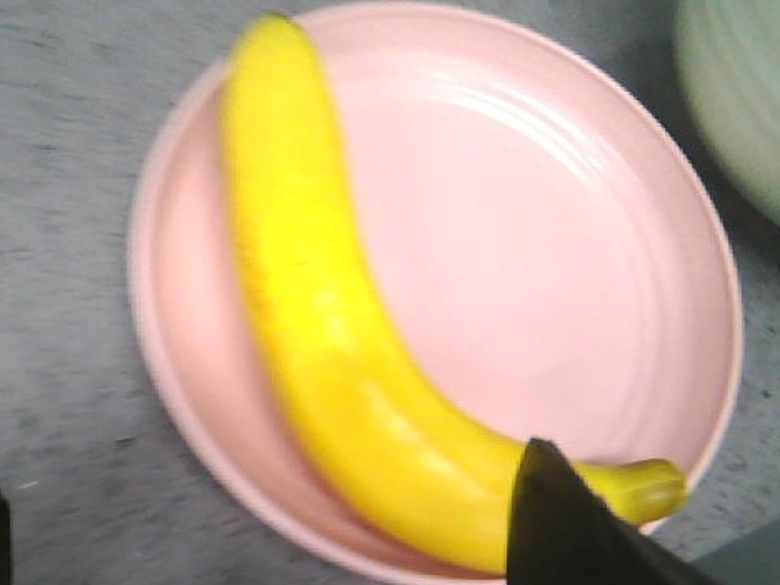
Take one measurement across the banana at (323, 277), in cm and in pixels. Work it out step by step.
Actual span ~ 15.6 cm
Edges: (225, 89), (476, 569)
Span in the image = sqrt((476 - 225)**2 + (569 - 89)**2) = 542 px
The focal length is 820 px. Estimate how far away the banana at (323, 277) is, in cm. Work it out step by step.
Distance from the camera = focal length * actual span / span in the image = 820 * 15.6 / 542 = 23.6 cm
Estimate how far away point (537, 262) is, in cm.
28.5
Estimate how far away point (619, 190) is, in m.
0.291
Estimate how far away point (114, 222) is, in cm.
26.5
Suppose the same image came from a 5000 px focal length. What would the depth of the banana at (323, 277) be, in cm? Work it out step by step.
Distance from the camera = focal length * actual span / span in the image = 5000 * 15.6 / 542 = 143.9 cm
